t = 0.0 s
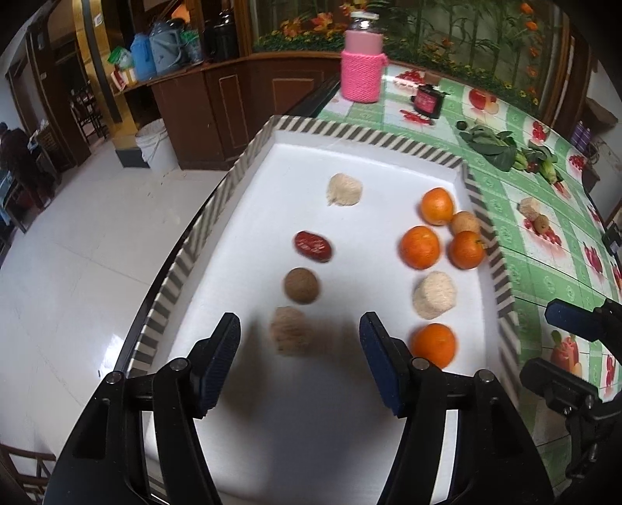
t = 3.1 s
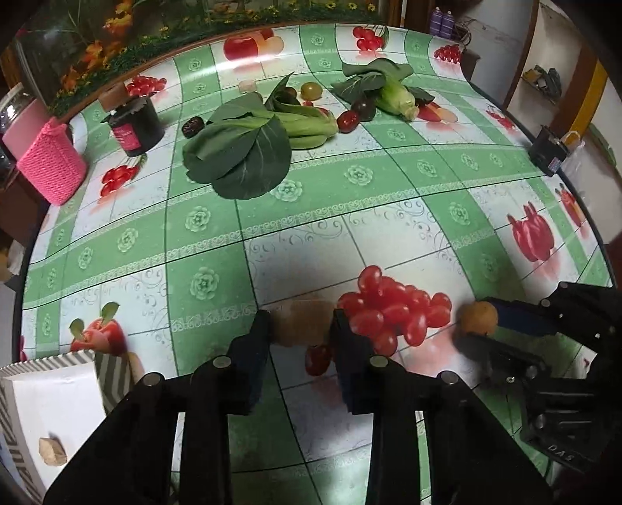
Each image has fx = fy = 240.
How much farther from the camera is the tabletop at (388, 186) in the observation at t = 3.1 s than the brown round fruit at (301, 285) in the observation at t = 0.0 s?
2.8 cm

